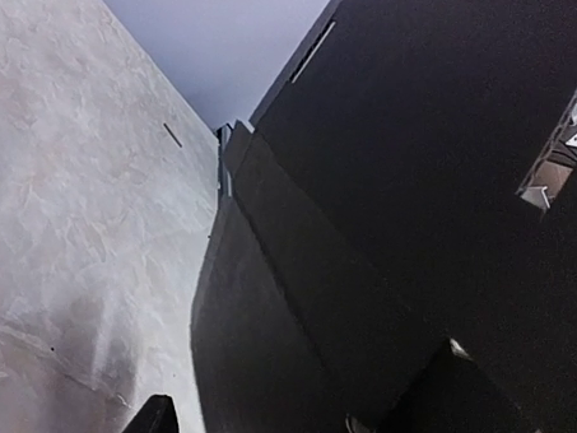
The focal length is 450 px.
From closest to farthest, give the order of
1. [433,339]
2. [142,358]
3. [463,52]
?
[433,339] → [463,52] → [142,358]

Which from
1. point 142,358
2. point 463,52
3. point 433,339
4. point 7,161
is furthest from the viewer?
point 142,358

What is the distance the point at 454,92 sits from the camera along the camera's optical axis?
93mm

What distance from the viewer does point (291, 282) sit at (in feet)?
0.41

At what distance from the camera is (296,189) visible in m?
0.14

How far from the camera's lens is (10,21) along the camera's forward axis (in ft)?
0.86

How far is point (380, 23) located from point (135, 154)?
0.27m

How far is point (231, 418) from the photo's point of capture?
0.14 meters

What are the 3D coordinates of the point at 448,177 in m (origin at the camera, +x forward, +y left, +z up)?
(0.085, -0.032, 0.007)

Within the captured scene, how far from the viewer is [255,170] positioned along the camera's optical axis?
0.18 m

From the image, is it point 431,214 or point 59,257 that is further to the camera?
point 59,257

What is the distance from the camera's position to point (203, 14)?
0.55m

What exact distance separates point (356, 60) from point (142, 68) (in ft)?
1.29

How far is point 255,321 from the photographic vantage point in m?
0.14

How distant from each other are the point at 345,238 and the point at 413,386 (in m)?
0.04

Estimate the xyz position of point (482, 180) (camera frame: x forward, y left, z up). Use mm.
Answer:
(77, -35, 6)

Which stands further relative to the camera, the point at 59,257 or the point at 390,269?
the point at 59,257

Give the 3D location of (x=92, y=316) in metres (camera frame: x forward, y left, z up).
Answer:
(0.215, 0.101, -0.053)

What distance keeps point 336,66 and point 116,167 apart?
0.22 metres

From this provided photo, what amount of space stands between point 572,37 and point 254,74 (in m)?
0.58

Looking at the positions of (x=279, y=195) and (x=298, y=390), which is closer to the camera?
(x=298, y=390)

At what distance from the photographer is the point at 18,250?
7.41 inches

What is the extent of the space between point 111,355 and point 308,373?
14.8cm
